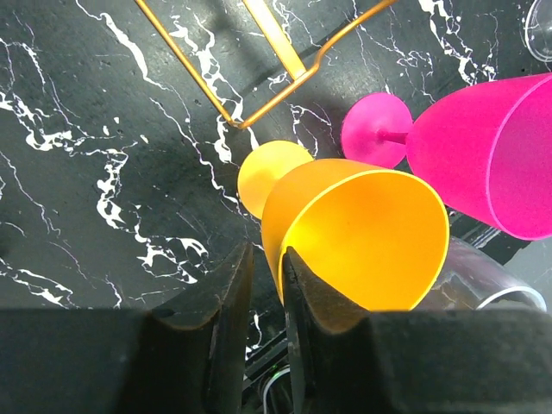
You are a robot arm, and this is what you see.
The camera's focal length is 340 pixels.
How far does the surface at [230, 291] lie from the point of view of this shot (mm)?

Around 92 millimeters.

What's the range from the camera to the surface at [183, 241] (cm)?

Around 29.9 centimeters.

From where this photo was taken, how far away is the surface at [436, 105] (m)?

Estimated at 0.206 meters.

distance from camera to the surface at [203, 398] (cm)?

It's 6.0 centimeters away.

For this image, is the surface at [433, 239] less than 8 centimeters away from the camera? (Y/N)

N.

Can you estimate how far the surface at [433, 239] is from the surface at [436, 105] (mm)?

Just about 92 millimeters.

